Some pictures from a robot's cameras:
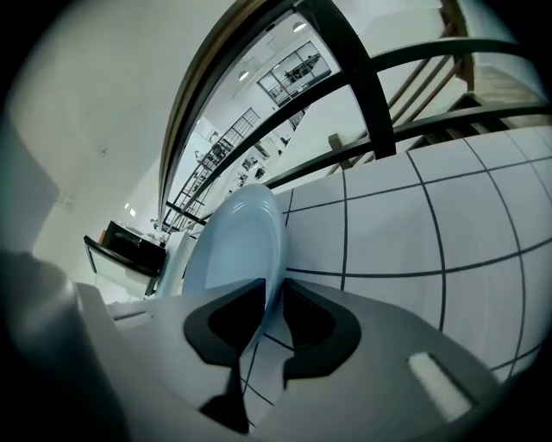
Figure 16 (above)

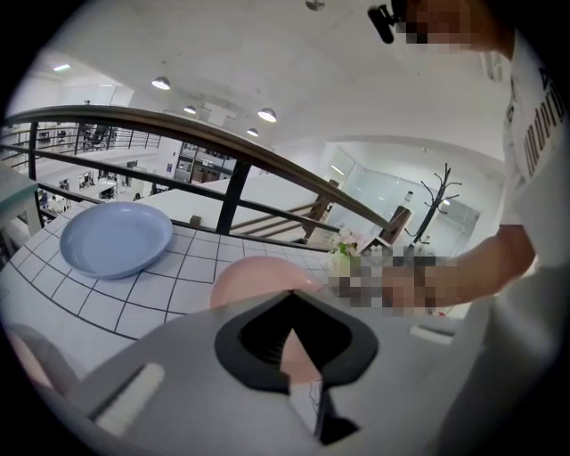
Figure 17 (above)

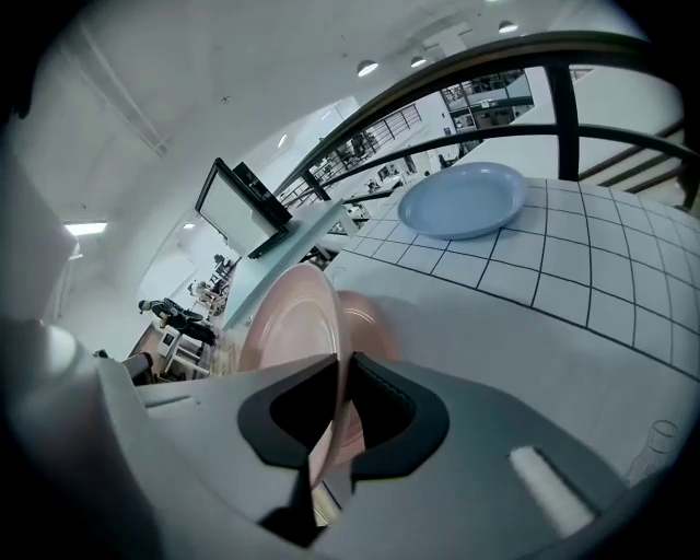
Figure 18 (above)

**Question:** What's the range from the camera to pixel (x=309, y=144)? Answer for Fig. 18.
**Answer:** 385.2 cm

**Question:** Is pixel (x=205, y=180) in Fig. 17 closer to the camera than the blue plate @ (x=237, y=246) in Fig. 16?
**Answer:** no

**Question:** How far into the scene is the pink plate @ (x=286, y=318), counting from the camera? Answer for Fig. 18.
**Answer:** 19.5 cm

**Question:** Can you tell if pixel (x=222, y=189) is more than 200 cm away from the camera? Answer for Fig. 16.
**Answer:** yes

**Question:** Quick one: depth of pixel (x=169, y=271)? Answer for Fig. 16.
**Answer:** 48.9 cm

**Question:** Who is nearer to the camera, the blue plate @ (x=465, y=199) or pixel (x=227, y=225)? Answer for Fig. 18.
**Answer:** the blue plate @ (x=465, y=199)

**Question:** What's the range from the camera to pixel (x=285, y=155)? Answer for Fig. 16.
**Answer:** 207.3 cm

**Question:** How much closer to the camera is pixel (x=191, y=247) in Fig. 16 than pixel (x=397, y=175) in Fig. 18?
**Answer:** 488.7 cm

